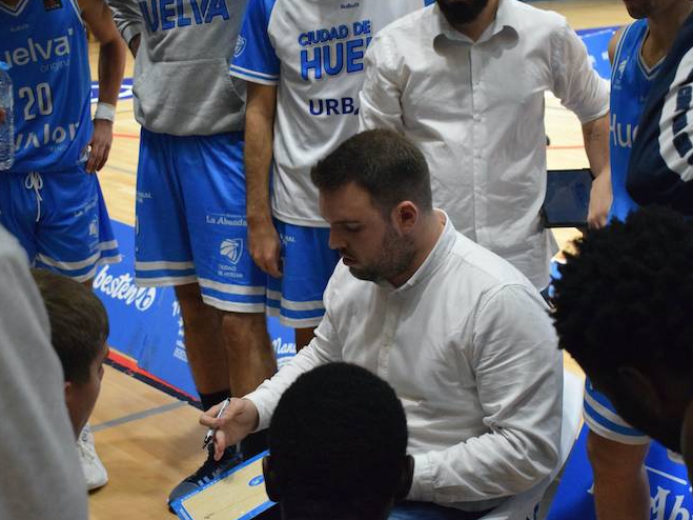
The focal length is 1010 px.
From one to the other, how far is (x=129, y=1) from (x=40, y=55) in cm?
38

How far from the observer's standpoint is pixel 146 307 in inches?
189

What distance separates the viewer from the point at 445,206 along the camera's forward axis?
2989 mm

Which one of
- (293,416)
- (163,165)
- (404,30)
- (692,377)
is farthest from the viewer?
(163,165)

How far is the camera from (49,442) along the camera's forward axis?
989 millimetres

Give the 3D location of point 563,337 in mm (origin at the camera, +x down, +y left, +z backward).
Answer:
(114, -319, -1492)

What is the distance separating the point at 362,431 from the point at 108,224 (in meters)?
2.64

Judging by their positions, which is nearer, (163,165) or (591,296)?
(591,296)

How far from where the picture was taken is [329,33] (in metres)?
3.12

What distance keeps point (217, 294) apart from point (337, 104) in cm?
80

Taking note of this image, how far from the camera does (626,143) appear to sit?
2.47 meters

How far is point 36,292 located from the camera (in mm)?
994

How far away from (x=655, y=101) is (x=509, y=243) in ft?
3.67

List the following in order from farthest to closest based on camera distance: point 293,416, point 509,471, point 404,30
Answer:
point 404,30
point 509,471
point 293,416

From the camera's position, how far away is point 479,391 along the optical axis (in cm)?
231

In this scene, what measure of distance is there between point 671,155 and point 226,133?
75.3 inches

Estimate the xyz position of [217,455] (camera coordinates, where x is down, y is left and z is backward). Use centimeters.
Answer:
(45, 30, -235)

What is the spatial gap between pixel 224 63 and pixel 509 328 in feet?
5.20

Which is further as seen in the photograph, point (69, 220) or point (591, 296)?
point (69, 220)

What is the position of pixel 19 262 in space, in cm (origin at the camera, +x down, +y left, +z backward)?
(0, 31, -95)

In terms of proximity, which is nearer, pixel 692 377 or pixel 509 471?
pixel 692 377

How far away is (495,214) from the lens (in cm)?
300

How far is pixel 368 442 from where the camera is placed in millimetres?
1657
